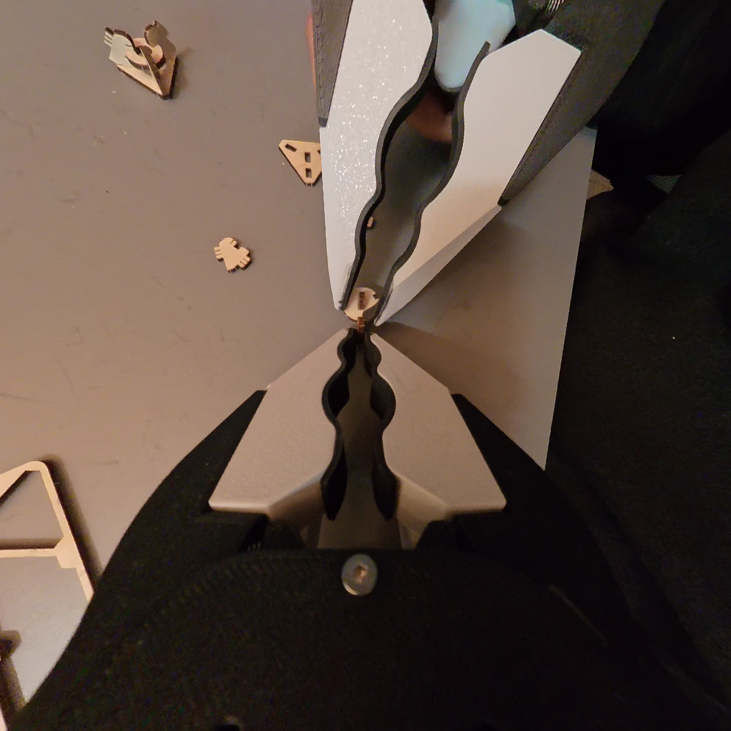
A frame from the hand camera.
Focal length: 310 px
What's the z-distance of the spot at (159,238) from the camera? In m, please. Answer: Roughly 0.147 metres.
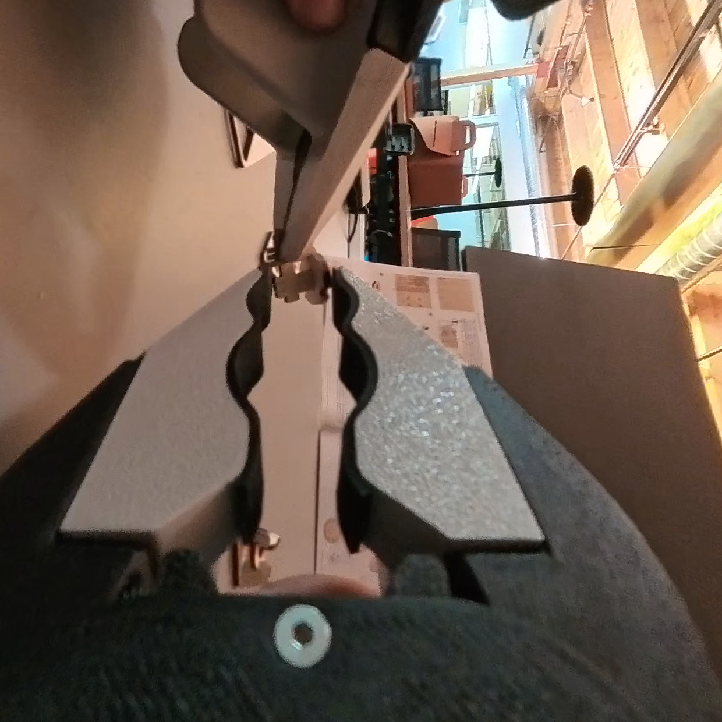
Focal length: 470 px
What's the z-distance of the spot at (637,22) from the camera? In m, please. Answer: Roughly 4.983 metres.
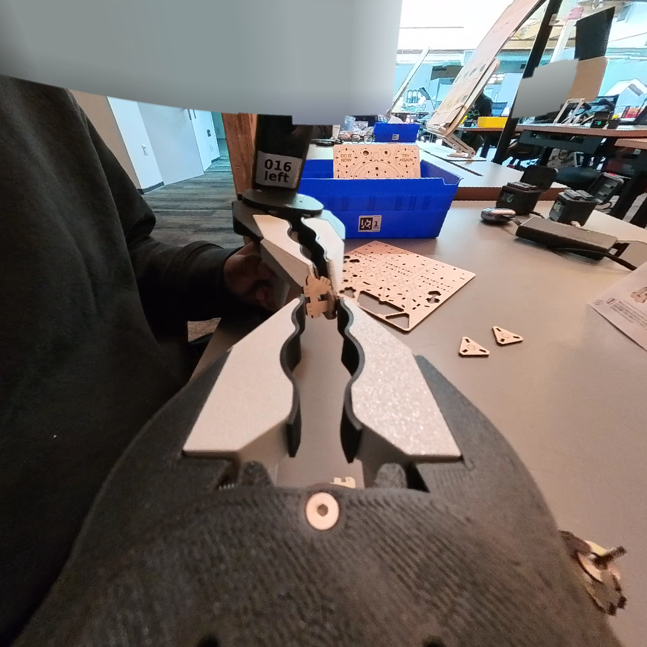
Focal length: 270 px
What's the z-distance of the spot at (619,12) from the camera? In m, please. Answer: Roughly 4.163 metres.
